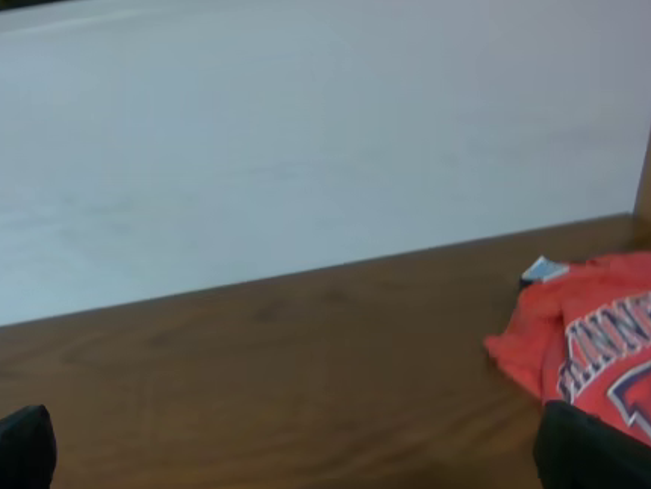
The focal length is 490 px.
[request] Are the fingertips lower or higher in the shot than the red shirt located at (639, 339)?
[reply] lower
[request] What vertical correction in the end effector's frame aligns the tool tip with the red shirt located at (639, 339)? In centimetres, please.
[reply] 15.4 cm down
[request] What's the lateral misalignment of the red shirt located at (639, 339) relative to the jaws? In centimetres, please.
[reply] 28.7 cm right
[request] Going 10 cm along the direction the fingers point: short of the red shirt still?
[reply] yes
